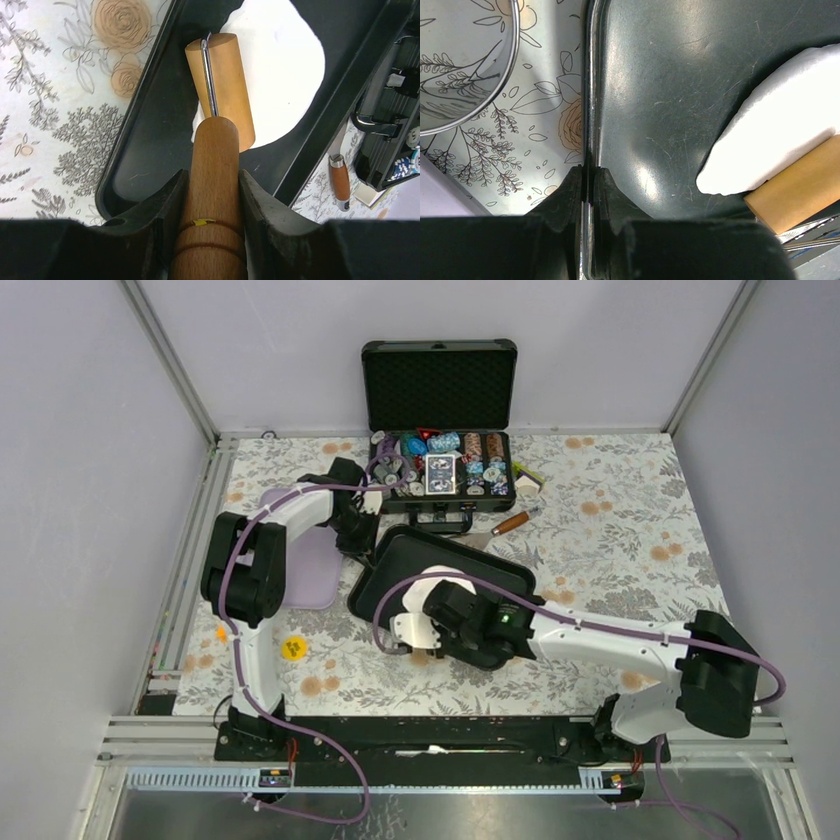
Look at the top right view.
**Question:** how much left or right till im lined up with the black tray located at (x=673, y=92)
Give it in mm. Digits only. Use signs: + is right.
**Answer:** 48

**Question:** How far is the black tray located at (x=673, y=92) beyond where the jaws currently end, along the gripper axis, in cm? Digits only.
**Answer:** 3.4

